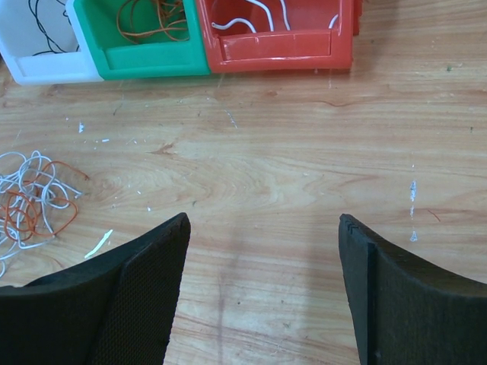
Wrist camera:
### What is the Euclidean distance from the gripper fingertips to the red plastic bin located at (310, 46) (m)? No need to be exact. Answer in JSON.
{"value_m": 0.16}

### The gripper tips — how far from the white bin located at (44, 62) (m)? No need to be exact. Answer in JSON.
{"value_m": 0.33}

